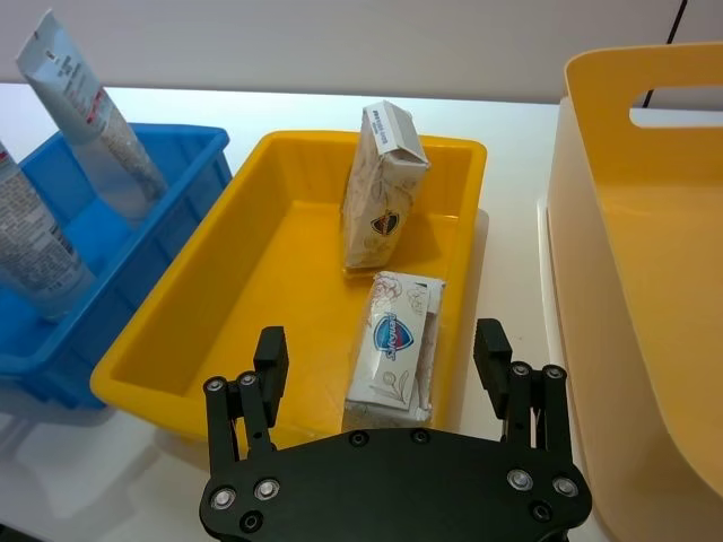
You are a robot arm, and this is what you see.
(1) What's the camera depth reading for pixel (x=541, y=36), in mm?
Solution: 440 mm
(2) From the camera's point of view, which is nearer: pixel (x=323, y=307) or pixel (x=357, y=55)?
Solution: Pixel (x=323, y=307)
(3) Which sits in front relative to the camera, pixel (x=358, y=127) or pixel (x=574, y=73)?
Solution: Pixel (x=574, y=73)
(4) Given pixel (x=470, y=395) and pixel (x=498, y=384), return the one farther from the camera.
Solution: Pixel (x=470, y=395)
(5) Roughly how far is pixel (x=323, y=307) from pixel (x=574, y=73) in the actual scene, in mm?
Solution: 241 mm
